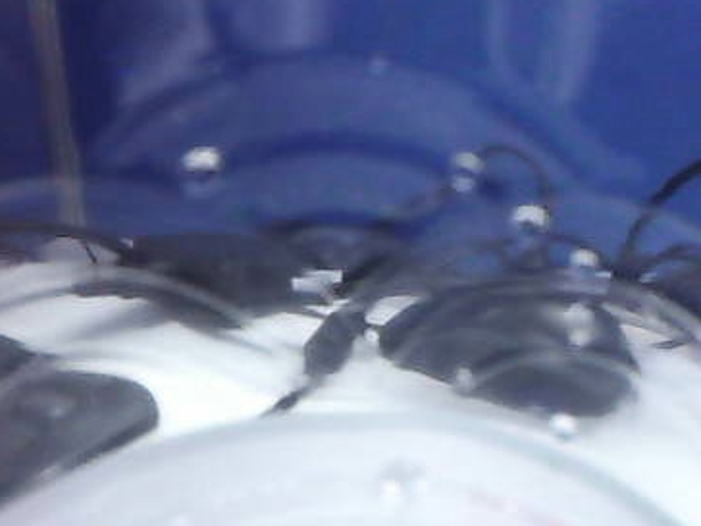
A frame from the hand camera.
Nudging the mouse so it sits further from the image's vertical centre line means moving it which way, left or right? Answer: Right.
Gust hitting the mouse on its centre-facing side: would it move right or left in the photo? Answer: Right.
